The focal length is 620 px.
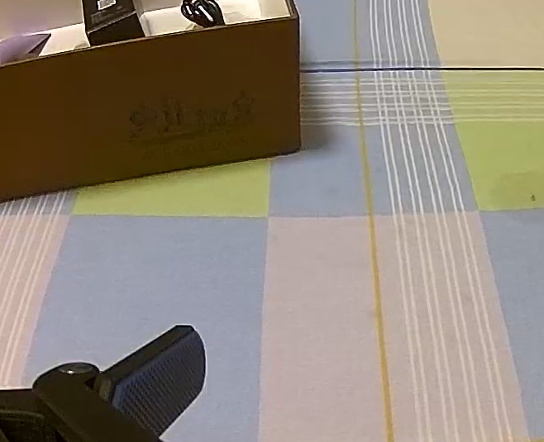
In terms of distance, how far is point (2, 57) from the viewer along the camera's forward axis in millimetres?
508

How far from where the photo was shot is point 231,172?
0.450 m

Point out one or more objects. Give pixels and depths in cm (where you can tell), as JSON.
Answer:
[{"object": "black cable", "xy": [202, 12]}, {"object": "open brown box", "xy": [91, 121], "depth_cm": 40.6}]

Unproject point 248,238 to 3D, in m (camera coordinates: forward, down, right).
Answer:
(0.407, 0.011, -0.016)

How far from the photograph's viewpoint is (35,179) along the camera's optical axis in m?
0.436

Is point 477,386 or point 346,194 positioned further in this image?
point 346,194

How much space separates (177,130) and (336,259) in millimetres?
142

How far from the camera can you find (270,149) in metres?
0.453

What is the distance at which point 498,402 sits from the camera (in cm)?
31.2

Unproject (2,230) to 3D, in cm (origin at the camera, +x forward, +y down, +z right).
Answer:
(42.6, 0.9, -20.1)

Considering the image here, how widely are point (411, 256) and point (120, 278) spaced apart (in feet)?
0.620

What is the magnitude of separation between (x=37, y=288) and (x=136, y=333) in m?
0.082

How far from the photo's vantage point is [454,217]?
1.330 ft

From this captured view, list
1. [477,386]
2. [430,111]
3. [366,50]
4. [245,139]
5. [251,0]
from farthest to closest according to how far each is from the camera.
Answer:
1. [251,0]
2. [366,50]
3. [430,111]
4. [245,139]
5. [477,386]

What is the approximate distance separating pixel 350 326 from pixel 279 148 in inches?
6.17

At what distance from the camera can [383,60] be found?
52.9 centimetres

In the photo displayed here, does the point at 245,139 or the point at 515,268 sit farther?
the point at 245,139

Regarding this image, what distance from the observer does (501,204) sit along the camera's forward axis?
16.12 inches
